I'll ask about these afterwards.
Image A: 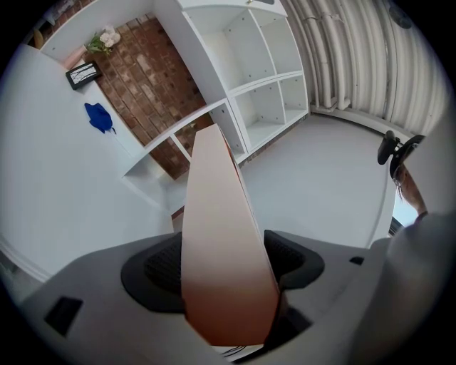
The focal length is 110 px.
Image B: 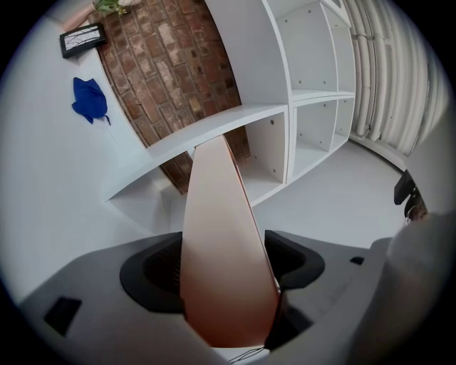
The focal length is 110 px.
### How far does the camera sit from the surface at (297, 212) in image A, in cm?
The surface at (297, 212) in image A lies at roughly 55.9 cm from the camera.

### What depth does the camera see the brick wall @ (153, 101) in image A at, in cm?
The brick wall @ (153, 101) in image A sits 43.0 cm from the camera.

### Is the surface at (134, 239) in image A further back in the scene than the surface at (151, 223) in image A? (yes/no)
no

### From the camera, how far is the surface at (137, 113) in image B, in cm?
The depth of the surface at (137, 113) in image B is 30.6 cm.

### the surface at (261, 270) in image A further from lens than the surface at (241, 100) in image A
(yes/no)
no

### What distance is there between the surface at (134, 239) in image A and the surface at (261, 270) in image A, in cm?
The direct distance between the surface at (134, 239) in image A and the surface at (261, 270) in image A works out to 34.3 cm.

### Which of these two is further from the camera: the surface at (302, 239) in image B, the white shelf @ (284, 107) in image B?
Checking the surface at (302, 239) in image B against the white shelf @ (284, 107) in image B, the farther from the camera turns out to be the white shelf @ (284, 107) in image B.

